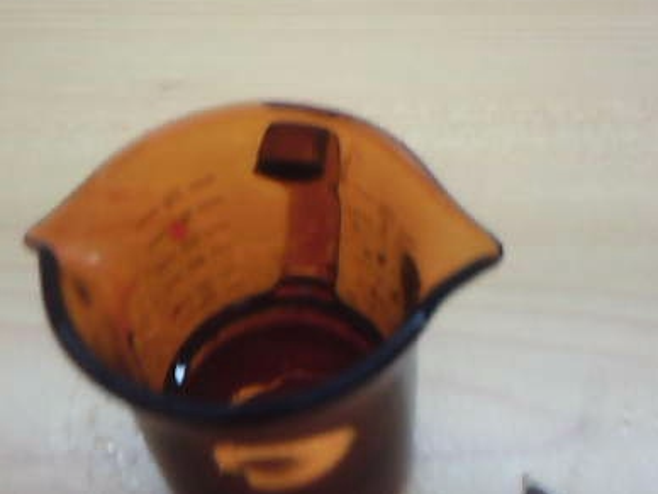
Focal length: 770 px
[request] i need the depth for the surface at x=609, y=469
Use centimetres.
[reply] The camera is 15.1 centimetres from the surface at x=609, y=469.
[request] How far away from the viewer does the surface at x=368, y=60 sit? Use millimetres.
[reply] Estimated at 240 millimetres.
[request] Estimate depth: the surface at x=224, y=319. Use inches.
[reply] Approximately 6.2 inches.
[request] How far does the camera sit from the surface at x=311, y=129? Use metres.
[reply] Looks like 0.135 metres.
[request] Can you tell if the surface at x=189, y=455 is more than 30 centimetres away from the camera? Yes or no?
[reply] No.
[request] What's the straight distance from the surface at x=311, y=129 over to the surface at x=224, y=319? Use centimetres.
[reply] Roughly 4.6 centimetres.
